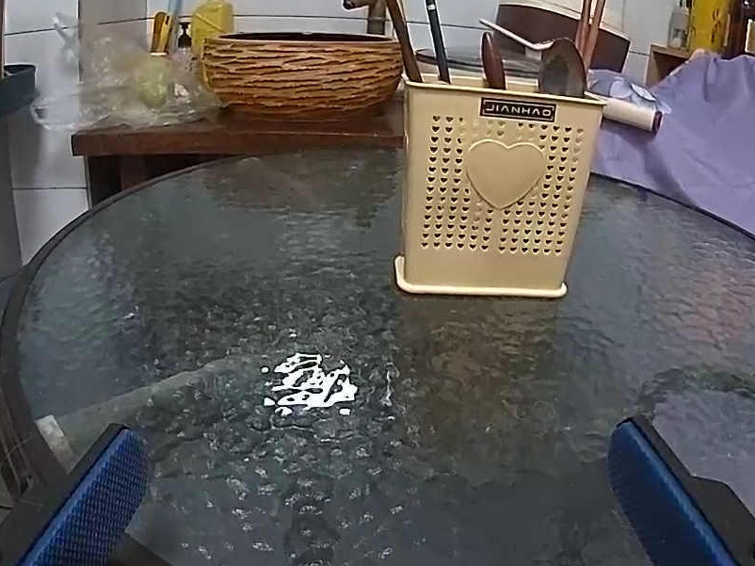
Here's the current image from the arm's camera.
How far does the cream perforated utensil holder at pixel <497, 186> lie from the point of view of this shot? In cm, please. Return JSON.
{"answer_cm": 39.9}
the cream perforated utensil holder at pixel <497, 186> broader than 9 cm
Return JSON.
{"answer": true}
What is the direct line distance between the cream perforated utensil holder at pixel <497, 186> and the woven bowl at pixel <301, 72>? In cm, please. Return JSON.
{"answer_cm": 60.7}
